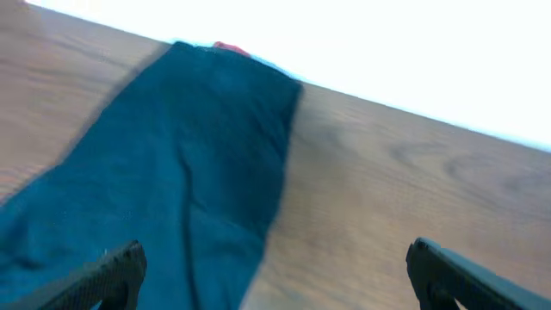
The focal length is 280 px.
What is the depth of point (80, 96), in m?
0.43
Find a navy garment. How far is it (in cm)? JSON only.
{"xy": [167, 179], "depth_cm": 31.8}
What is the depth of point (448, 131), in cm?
49.7
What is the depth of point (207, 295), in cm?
29.8
